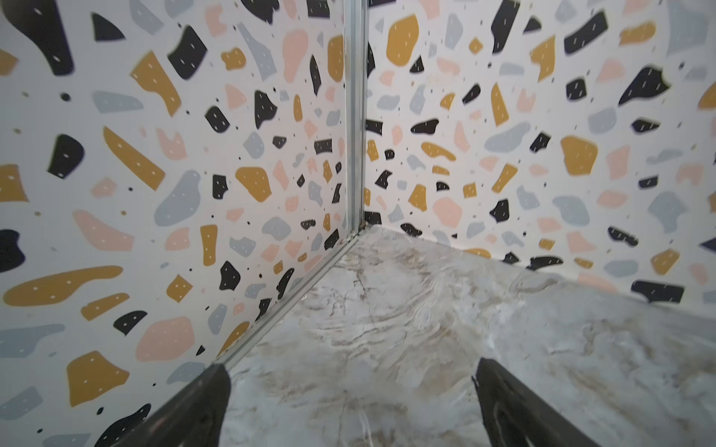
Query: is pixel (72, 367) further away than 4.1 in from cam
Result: Yes.
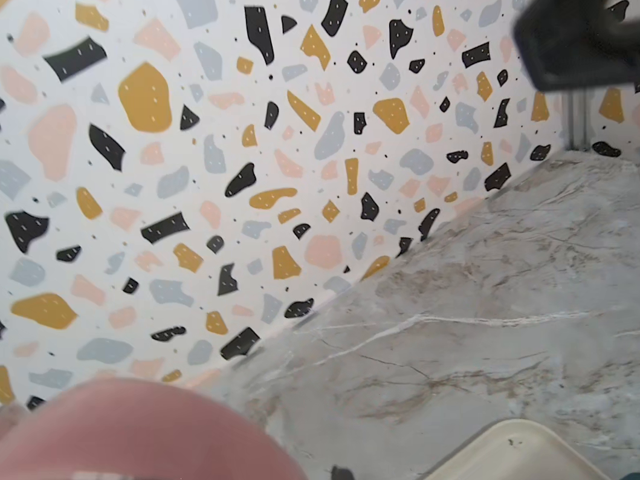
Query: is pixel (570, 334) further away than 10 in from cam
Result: Yes.
